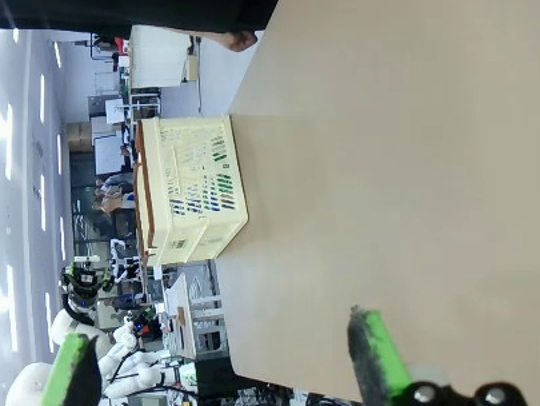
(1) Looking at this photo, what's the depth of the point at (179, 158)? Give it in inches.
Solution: In this image, the depth of the point at (179, 158) is roughly 36.7 inches.
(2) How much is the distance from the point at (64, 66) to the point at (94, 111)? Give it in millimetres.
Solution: Measured point to point, the point at (64, 66) and the point at (94, 111) are 603 millimetres apart.
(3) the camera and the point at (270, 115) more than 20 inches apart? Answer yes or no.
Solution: Yes
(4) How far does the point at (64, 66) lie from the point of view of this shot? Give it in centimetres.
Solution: The range from the camera to the point at (64, 66) is 452.3 centimetres.
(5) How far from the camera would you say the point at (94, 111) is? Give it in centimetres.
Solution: From the viewpoint of this photo, the point at (94, 111) is 455.1 centimetres away.
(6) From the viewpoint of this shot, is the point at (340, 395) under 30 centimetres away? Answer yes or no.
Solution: No
